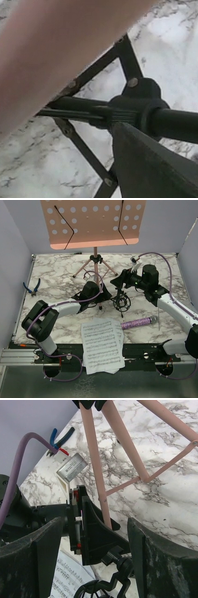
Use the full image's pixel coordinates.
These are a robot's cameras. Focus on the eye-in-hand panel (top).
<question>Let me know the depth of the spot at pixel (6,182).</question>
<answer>Roughly 23 centimetres.</answer>
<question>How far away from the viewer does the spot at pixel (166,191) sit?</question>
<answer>Roughly 10 centimetres from the viewpoint.</answer>
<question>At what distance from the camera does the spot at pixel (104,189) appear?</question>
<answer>It's about 25 centimetres away.</answer>
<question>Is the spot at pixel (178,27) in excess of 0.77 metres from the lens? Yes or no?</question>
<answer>no</answer>
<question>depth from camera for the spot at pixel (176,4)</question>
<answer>Close to 36 centimetres.</answer>
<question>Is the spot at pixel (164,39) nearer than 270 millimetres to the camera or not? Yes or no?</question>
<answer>no</answer>
